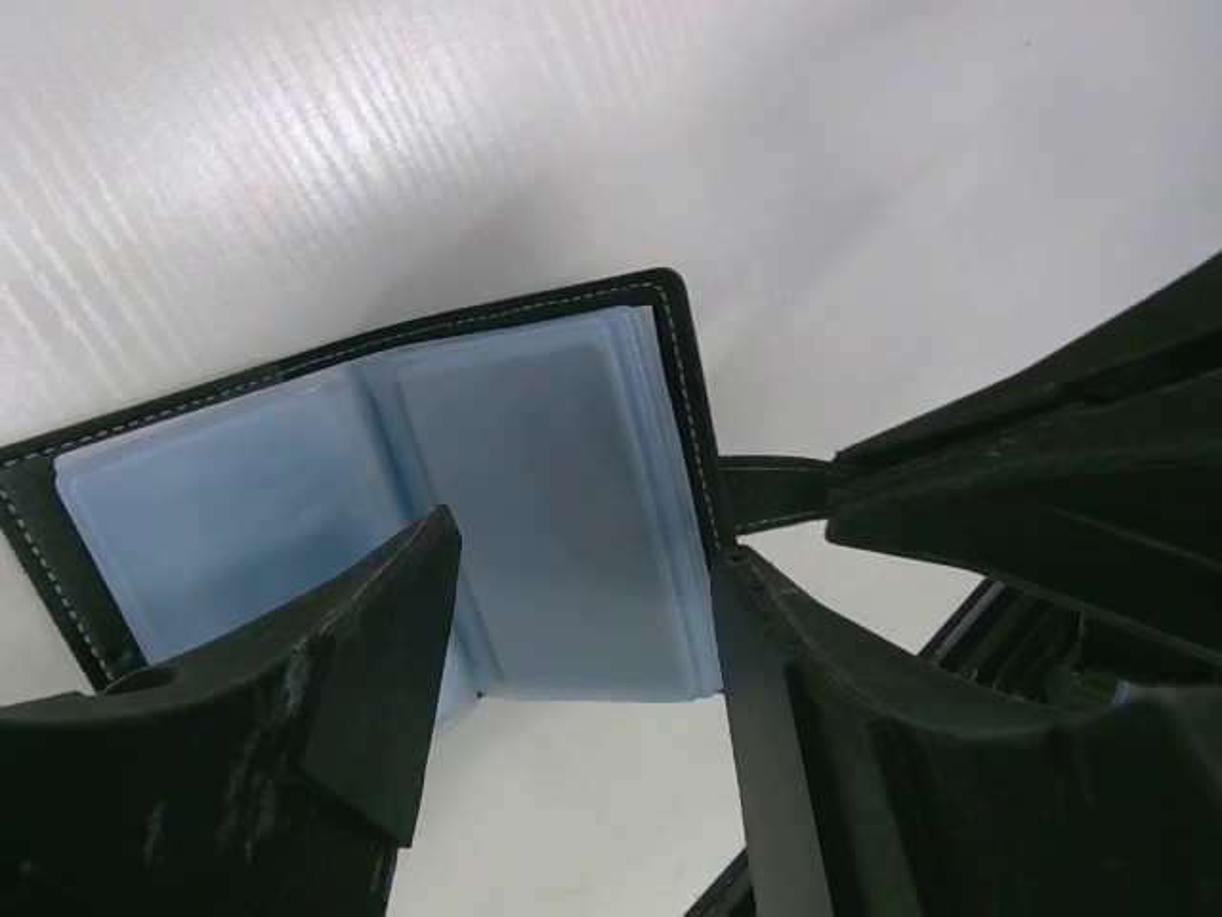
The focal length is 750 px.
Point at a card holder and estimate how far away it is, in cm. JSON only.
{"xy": [167, 520], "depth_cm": 14.5}
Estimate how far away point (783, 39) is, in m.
0.238
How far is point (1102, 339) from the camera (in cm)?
12.1
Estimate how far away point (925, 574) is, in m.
0.331
